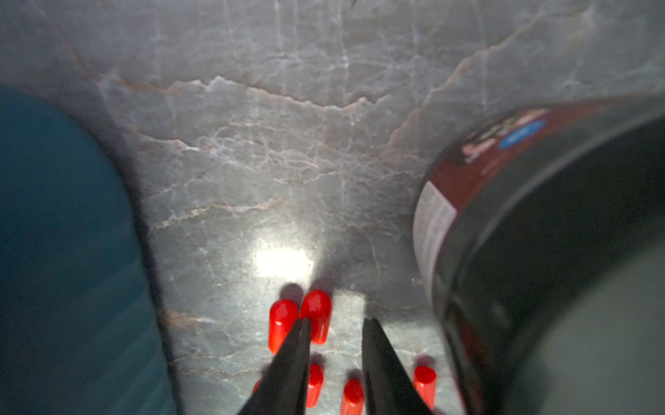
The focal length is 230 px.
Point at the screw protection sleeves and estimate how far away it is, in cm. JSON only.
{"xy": [316, 312], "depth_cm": 9.6}
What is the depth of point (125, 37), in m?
0.078
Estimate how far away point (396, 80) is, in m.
0.071
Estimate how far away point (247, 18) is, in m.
0.072
